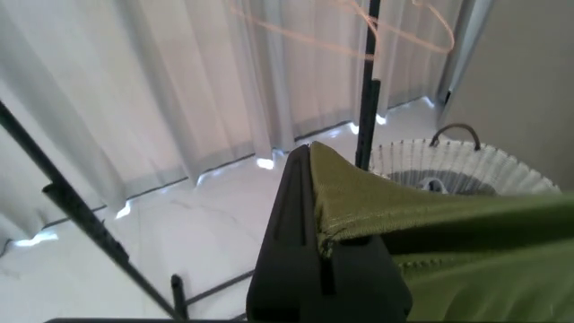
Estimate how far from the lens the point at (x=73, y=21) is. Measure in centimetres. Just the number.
98.5
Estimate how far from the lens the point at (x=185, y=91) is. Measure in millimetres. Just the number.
1306
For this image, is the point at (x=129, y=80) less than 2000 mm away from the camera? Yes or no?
yes
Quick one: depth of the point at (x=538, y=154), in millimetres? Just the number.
1290
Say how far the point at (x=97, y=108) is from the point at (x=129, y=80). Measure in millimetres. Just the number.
186
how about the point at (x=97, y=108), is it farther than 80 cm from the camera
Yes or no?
yes
